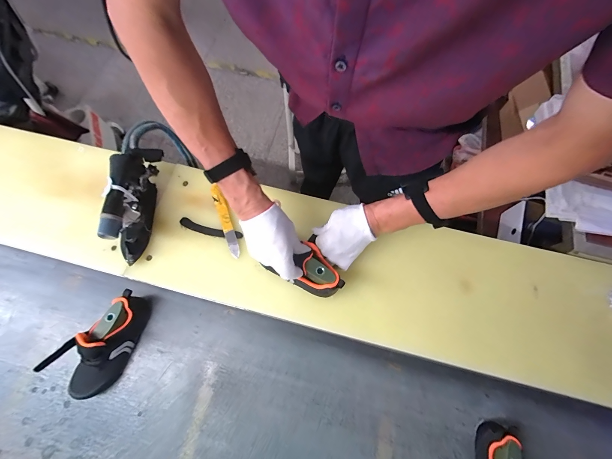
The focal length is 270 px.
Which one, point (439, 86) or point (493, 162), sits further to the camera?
point (493, 162)

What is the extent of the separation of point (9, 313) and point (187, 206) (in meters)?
0.447

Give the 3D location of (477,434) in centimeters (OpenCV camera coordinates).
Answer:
(31.5, 37.8, 49.4)

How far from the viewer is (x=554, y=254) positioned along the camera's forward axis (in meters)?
0.553

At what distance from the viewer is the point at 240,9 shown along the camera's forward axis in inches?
10.84

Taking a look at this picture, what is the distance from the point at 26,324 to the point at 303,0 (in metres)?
0.786

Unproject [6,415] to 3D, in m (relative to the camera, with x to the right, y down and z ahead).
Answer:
(-0.577, 0.359, 0.516)

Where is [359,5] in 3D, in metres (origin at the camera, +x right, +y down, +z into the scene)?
(0.041, -0.169, 0.202)

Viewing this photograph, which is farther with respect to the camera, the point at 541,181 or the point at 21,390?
the point at 21,390

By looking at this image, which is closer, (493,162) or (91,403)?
(493,162)

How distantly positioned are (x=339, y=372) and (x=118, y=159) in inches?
23.89

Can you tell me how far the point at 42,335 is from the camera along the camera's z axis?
0.561 meters

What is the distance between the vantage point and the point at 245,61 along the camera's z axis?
1705mm

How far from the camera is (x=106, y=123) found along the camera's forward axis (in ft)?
5.036

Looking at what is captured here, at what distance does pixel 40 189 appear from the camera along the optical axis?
603 mm

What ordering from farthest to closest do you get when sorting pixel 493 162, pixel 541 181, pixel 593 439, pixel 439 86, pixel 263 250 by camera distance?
pixel 593 439 > pixel 263 250 > pixel 493 162 > pixel 541 181 > pixel 439 86

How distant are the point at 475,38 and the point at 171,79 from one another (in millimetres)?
314

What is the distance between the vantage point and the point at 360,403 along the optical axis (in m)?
0.519

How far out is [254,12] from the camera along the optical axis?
10.67 inches

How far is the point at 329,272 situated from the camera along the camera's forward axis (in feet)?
1.557

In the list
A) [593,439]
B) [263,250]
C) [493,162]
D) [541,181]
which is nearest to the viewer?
[541,181]

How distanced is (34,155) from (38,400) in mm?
530

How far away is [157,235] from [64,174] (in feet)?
0.984
